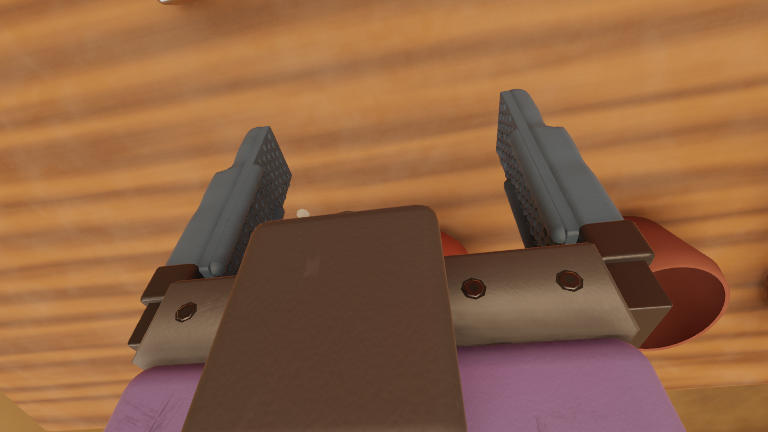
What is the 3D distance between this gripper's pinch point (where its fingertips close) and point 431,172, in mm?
151

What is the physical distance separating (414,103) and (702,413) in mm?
2251

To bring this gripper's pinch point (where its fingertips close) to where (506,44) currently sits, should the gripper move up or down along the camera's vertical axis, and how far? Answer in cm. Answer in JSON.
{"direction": "up", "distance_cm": 8.7}

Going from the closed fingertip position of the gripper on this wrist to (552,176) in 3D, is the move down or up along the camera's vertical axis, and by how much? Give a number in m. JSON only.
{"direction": "down", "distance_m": 0.023}

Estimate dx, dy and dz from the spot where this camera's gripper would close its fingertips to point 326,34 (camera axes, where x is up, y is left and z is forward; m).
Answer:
(0.096, 0.042, 0.098)

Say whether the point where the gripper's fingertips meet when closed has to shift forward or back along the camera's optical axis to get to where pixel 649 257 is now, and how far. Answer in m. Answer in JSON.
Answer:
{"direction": "back", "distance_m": 0.077}

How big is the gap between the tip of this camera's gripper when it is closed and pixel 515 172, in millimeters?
57

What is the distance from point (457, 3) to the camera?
239 millimetres

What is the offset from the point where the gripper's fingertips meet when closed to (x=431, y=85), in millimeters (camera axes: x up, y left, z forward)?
(64, -35, 111)

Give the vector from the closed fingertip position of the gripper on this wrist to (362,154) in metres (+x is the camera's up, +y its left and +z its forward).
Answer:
(0.017, 0.019, 0.141)

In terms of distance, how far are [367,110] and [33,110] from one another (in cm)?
27.8

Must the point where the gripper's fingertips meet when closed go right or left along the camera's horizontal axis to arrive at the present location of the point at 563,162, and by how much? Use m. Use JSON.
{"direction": "right", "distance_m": 0.052}

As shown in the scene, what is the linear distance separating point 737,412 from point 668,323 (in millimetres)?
2107

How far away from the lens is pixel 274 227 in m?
0.058

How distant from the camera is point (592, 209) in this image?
89mm

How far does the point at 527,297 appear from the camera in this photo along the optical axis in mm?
66

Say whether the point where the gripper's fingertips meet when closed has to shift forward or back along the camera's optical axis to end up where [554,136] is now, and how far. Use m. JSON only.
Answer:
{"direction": "back", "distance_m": 0.042}

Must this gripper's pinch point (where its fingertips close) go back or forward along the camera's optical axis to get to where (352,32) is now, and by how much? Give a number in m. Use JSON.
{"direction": "forward", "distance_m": 0.097}

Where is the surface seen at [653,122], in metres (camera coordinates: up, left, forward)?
(0.072, -0.206, 0.270)

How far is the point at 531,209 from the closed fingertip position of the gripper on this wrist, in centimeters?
7.0
